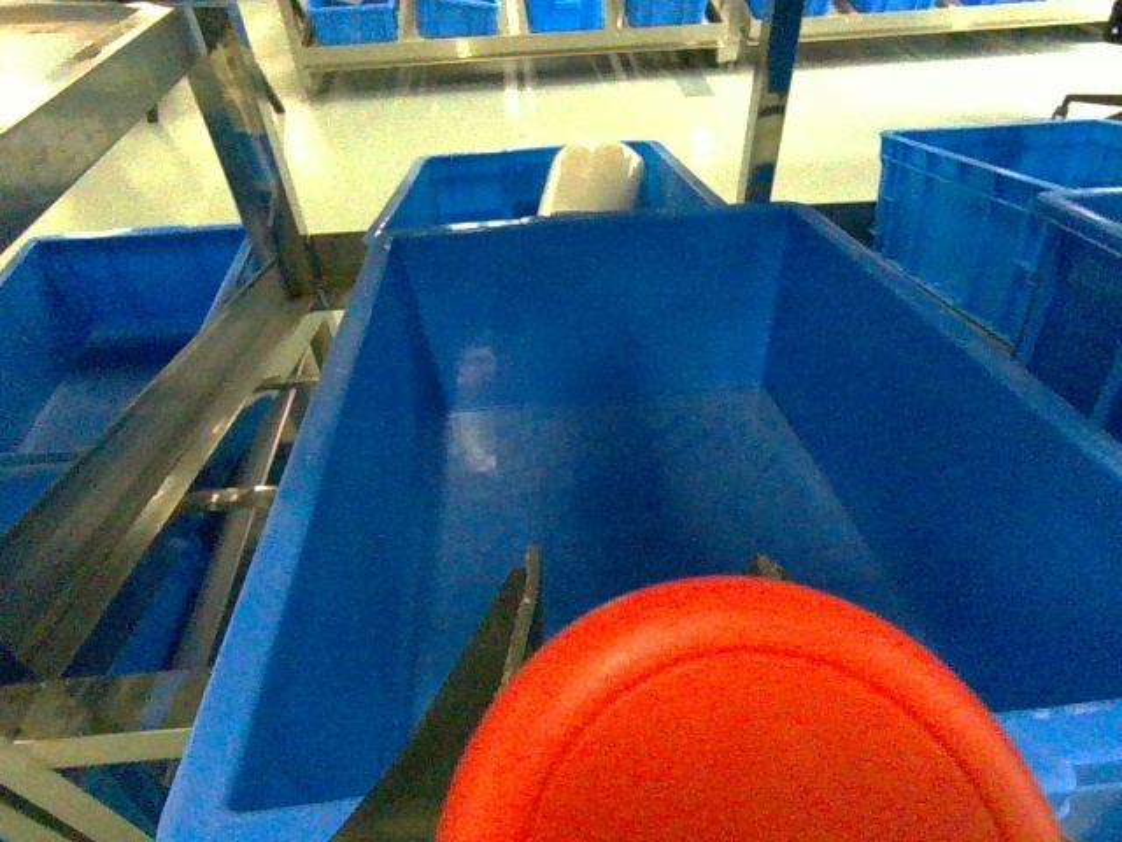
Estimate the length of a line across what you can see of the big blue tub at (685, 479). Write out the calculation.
True size ≈ 35.1 cm
Endpoints: (257, 556), (1072, 410)
Size in pixels = √((1072 − 257)² + (556 − 410)²) = 828 px
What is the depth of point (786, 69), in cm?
86.5
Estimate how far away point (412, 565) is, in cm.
46.9
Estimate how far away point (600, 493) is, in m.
0.555
